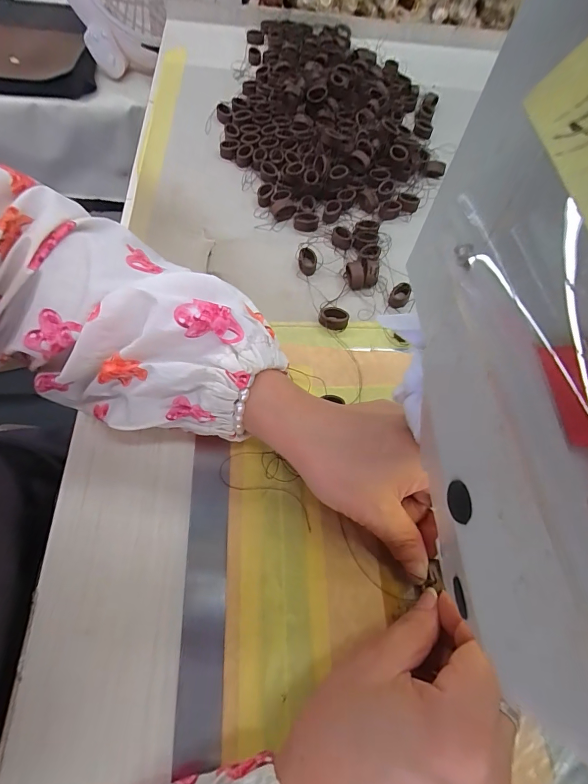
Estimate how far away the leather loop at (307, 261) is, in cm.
30.9
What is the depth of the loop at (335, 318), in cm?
28.6
